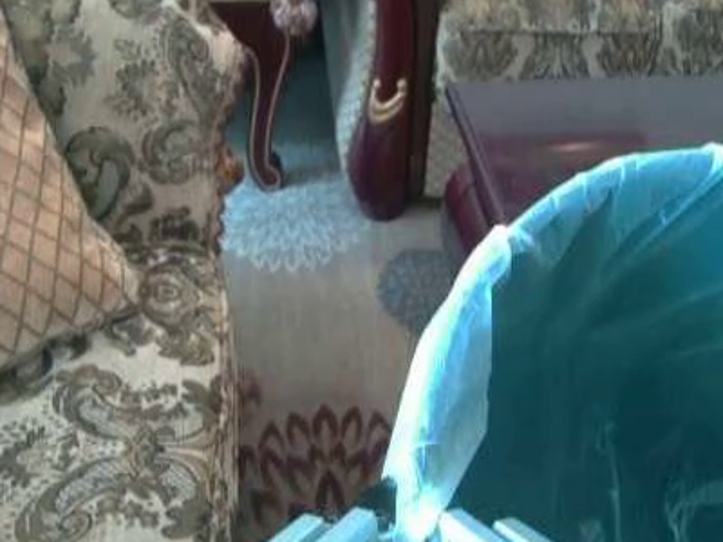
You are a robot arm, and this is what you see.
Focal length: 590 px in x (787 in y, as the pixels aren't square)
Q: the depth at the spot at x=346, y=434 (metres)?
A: ~1.125m
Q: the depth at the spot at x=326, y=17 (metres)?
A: ~1.551m
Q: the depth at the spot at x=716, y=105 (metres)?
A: ~0.915m
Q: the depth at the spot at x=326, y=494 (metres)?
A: ~1.054m
